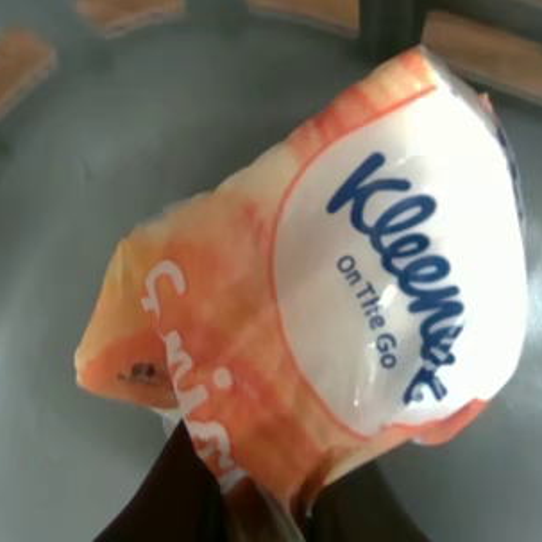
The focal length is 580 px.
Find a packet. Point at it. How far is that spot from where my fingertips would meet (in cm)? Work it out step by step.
Where the fingertips would meet: pixel (274, 427), depth ≈ 9.5 cm
Packet: pixel (310, 312), depth ≈ 6.8 cm
Ahead = object depth − fingertip depth = 6.8 − 9.5 = -2.7 cm
Right of the fingertips ≈ 0.4 cm
Down from the fingertips ≈ -2.3 cm
Straight-line distance = √(ahead² + right² + down²) = √((-2.7)² + 0.4² + (-2.3)²) = 3.6 cm
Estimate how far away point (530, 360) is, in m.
0.10
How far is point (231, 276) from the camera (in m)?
0.07
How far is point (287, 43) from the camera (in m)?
0.10
